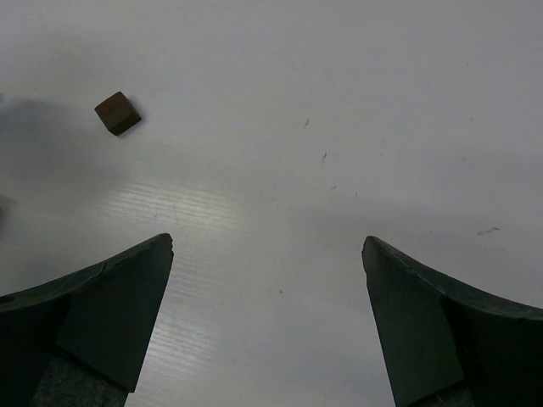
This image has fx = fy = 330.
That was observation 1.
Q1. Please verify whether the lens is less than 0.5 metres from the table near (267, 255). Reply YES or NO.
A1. YES.

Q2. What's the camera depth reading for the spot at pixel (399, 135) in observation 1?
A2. Approx. 0.295 metres.

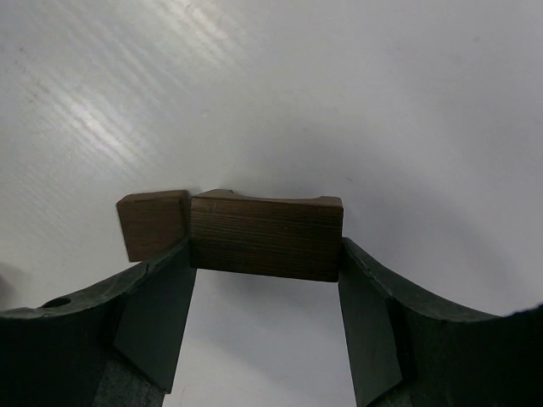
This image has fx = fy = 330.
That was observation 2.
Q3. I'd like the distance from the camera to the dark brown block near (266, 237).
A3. Approx. 0.132 metres.

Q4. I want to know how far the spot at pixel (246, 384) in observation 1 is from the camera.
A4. Approx. 0.263 metres.

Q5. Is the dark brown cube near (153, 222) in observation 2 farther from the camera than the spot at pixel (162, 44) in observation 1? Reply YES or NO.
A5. NO.

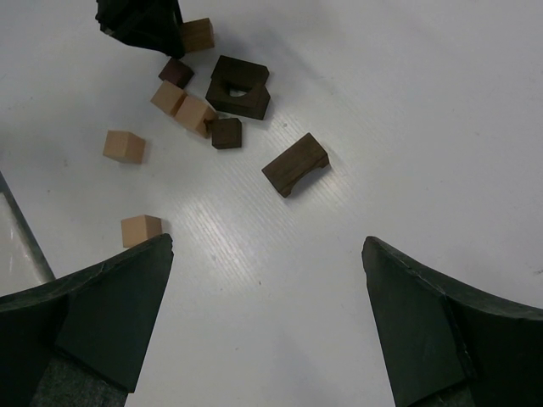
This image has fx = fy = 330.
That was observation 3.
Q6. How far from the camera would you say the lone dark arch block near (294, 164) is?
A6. Approx. 0.318 metres.

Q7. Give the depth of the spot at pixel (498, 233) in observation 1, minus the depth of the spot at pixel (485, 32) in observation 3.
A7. -0.057 metres.

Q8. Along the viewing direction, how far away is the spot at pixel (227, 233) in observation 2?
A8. Approx. 0.133 metres.

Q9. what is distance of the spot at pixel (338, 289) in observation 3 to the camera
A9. Approx. 0.317 metres.

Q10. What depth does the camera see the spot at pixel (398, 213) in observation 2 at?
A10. Approx. 0.167 metres.

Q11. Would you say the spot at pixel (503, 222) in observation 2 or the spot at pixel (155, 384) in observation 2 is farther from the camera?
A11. The spot at pixel (503, 222) in observation 2.

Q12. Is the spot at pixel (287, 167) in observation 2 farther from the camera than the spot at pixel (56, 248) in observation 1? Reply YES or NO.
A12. NO.

